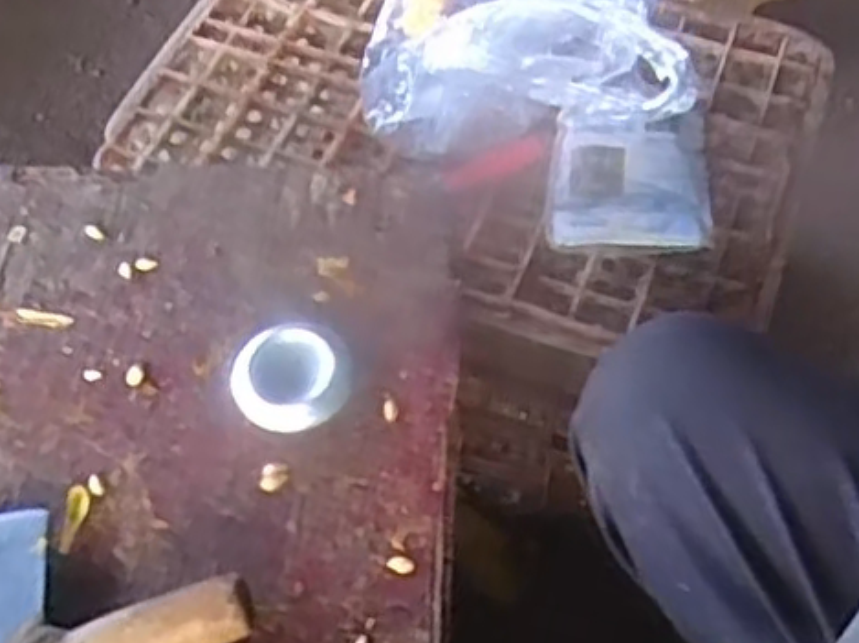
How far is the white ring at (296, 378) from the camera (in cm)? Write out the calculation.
Edge pixels: (227, 380), (350, 380)
Actual size ≈ 6.7 cm
Apparent size = 350 - 227 = 123 px
Focal length ≈ 1060 px
Depth = focal length × actual size / apparent size = 1060 × 6.7 / 123 = 57.7 cm
